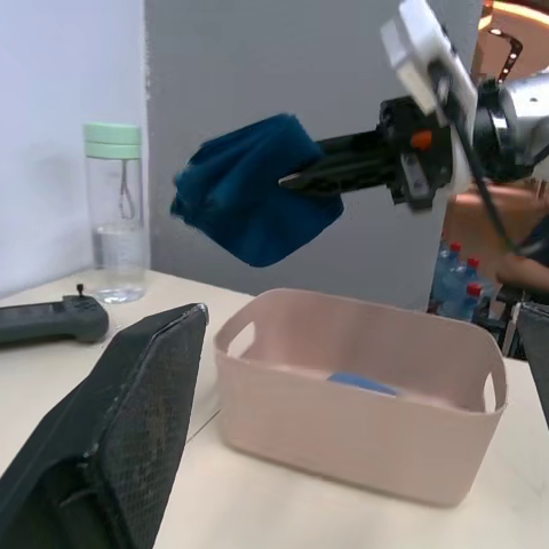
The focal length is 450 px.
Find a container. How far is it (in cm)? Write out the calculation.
Pixel: (361, 448)
Opposite edges: (217, 358), (496, 425)
Size in the image = √((496 − 217)² + (425 − 358)²) = 287 px
Real size ≈ 20.8 cm
Distance = focal length × real size / size in the image = 450 × 20.8 / 287 = 32.6 cm
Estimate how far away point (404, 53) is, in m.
0.223
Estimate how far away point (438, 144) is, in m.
0.262
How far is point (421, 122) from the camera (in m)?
0.261
